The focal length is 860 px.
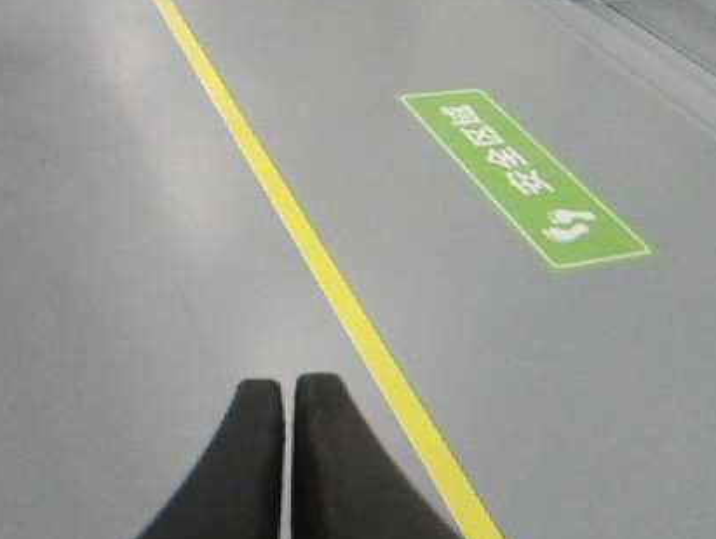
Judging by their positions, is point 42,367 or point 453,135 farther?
point 453,135

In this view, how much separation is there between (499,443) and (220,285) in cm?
57.9

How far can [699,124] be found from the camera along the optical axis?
2468 mm

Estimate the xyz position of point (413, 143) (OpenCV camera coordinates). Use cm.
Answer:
(13.9, -31.3, 214.7)

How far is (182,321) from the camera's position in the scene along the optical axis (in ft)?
5.024

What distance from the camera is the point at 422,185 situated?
2.008 m

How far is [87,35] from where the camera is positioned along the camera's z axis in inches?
92.39

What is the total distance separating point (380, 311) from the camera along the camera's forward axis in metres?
1.639

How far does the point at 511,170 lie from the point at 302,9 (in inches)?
39.00

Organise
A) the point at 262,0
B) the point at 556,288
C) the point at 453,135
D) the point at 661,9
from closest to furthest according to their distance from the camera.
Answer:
the point at 556,288, the point at 453,135, the point at 262,0, the point at 661,9

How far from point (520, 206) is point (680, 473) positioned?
2.400 ft

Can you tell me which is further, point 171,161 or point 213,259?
point 171,161

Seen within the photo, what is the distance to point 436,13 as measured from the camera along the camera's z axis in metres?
2.834

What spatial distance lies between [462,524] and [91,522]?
534 mm

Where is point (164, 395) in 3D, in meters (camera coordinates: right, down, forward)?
(-0.315, 0.204, 1.395)

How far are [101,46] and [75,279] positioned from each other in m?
0.995

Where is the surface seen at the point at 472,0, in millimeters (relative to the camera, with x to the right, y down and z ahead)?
(396, -928, 2968)

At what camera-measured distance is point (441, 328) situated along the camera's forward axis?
5.354 ft

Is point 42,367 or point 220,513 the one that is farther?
point 42,367

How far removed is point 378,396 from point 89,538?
51.7cm

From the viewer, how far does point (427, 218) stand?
1.901 m

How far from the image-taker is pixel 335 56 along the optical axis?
2.471m

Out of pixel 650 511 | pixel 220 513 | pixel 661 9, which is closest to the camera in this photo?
pixel 220 513
